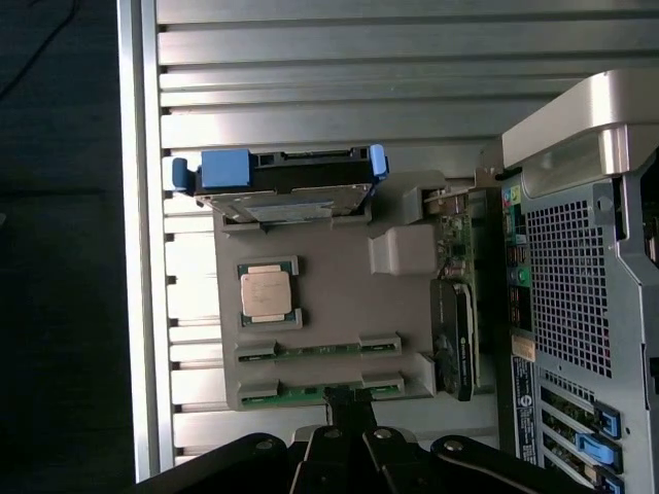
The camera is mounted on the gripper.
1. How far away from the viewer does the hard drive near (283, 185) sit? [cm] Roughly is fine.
roughly 23 centimeters
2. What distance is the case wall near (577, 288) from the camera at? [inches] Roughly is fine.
roughly 11 inches
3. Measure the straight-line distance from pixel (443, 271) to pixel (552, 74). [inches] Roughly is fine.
roughly 9 inches
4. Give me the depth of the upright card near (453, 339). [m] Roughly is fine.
roughly 0.31 meters
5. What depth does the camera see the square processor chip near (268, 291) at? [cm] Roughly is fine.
roughly 36 centimeters
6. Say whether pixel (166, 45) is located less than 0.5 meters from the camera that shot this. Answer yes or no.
yes
